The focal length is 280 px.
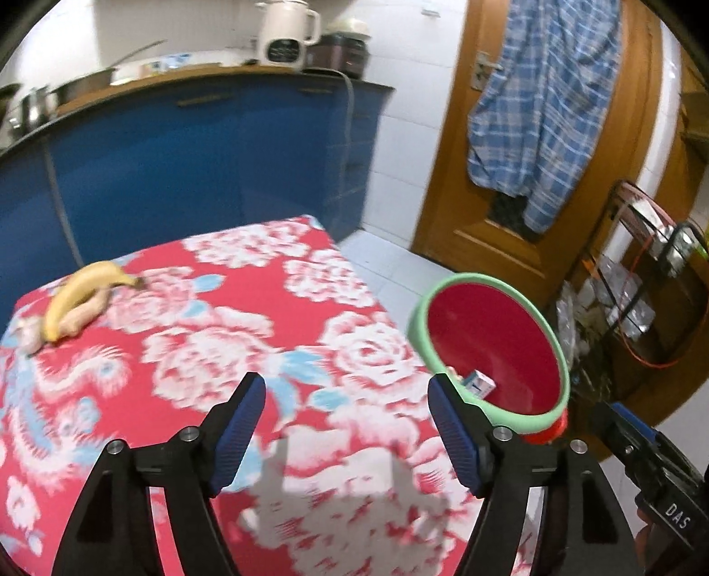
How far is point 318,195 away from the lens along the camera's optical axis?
3.359 feet

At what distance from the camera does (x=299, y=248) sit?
1.204 ft

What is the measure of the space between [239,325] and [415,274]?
1115mm

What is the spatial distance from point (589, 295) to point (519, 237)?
410 millimetres

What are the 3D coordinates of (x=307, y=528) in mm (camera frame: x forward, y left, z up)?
(133, 30, -157)

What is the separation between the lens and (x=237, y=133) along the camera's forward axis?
583mm

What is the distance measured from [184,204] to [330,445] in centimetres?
61.7

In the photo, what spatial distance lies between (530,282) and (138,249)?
1459mm

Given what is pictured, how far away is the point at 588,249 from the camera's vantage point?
0.646 meters

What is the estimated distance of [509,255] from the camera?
1136 millimetres

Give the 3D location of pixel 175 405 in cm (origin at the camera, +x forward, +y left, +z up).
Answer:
(18.1, 14.7, -9.4)

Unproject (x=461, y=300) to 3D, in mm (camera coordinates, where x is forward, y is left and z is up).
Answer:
(412, -165, -18)

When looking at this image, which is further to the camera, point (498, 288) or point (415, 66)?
point (415, 66)

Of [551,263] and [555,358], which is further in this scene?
[551,263]

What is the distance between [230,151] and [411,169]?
0.857 meters

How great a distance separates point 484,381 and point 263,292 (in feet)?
1.287

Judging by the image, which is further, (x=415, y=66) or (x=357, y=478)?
(x=415, y=66)

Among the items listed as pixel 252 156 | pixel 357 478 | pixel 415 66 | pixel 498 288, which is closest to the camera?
pixel 357 478

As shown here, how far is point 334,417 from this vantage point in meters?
0.201

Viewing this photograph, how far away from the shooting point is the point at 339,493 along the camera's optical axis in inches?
6.12

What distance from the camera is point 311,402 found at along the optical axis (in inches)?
8.23

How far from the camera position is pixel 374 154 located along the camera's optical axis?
124.8 centimetres

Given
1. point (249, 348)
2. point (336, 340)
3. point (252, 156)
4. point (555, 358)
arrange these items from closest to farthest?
point (249, 348)
point (336, 340)
point (555, 358)
point (252, 156)
